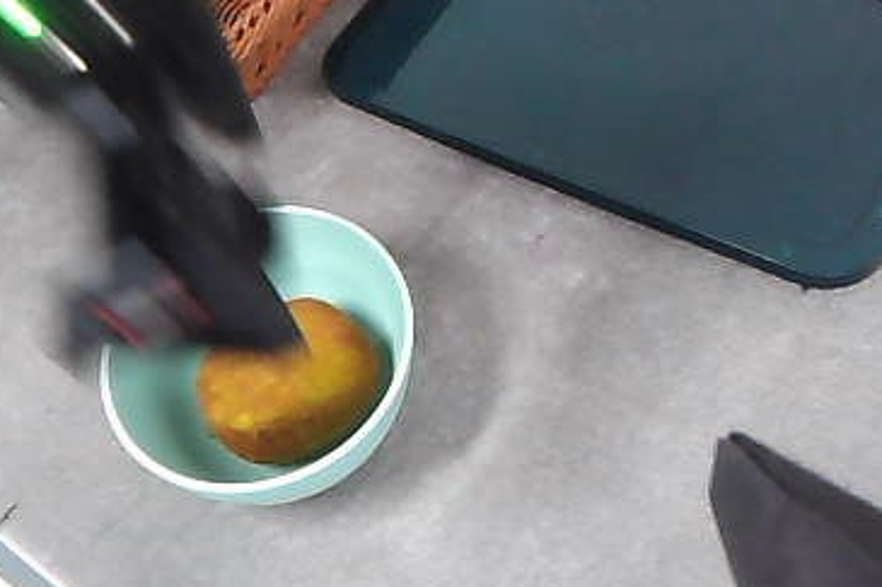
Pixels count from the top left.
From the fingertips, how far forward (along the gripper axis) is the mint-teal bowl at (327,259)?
29.8 centimetres.
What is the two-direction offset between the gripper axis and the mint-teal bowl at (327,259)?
Right by 0.6 centimetres, down by 10.6 centimetres.
